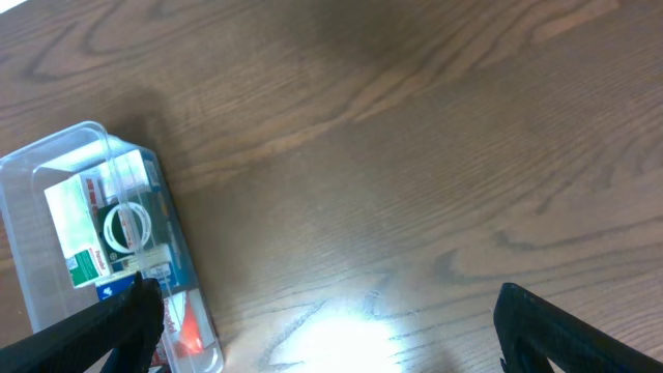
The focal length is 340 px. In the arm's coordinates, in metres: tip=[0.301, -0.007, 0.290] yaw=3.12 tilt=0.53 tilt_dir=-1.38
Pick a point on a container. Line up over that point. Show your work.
Container: at (81, 146)
Spot straight below the gripper: (362, 237)
Gap right in the picture ≈ -0.305 m
Gap up in the picture ≈ 0.100 m
Picture right, in the arm's axes = (cos(yaw), sin(yaw)) = (cos(3.12), sin(3.12)) = (-1.000, 0.022)
Picture up, in the arm's axes = (-sin(yaw), cos(yaw)) = (-0.022, -1.000)
Move = gap right × picture right + gap up × picture up = -0.305 × (-1.000, 0.022) + 0.100 × (-0.022, -1.000) = (0.303, -0.107) m
Goal = tip + move = (0.301, -0.007) + (0.303, -0.107) = (0.604, -0.114) m
Distance to move = √(0.303² + (-0.107)²) = 0.321 m
Lined up to begin with (within 0.02 m)? 0.321 ≥ 0.02, so no
